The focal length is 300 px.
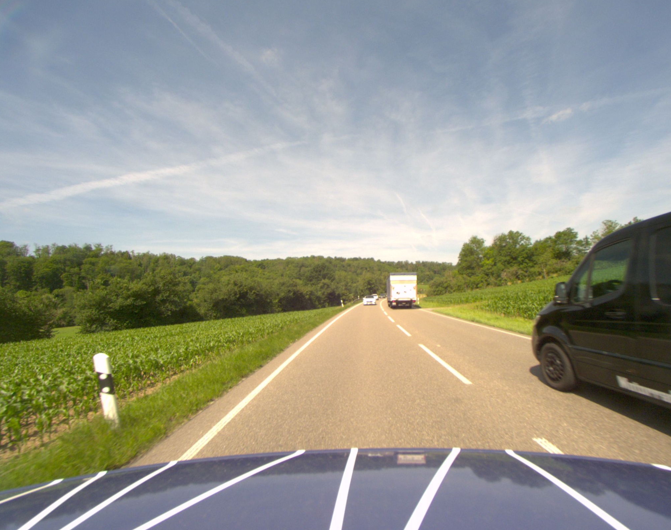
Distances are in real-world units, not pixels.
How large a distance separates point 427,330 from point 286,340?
20.4 feet

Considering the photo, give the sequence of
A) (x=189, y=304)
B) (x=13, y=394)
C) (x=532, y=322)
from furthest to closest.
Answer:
(x=189, y=304) > (x=532, y=322) > (x=13, y=394)

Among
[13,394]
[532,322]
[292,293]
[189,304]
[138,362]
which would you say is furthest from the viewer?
[292,293]

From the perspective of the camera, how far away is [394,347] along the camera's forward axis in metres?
9.05

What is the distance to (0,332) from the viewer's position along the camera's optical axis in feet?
121

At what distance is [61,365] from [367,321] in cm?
1413

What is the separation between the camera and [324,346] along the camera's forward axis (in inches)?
386

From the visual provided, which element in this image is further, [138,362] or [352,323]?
[352,323]

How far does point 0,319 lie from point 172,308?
745 inches

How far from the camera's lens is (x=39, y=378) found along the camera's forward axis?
1069 cm

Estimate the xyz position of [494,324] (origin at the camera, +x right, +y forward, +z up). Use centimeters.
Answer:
(732, 1310, -270)

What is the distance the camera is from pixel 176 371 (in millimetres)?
8598

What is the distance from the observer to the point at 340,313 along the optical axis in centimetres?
2674

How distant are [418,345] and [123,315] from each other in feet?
174

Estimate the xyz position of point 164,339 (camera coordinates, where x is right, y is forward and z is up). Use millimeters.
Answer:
(-10843, 19732, -4831)

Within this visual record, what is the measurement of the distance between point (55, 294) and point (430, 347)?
50.7 m

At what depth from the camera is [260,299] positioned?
70.9m

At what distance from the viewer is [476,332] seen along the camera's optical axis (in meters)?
11.7

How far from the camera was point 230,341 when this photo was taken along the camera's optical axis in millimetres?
13660

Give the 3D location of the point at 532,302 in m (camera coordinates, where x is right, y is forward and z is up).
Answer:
(12.92, 18.64, -2.40)

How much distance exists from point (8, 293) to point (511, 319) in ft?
170

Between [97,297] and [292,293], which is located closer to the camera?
[97,297]
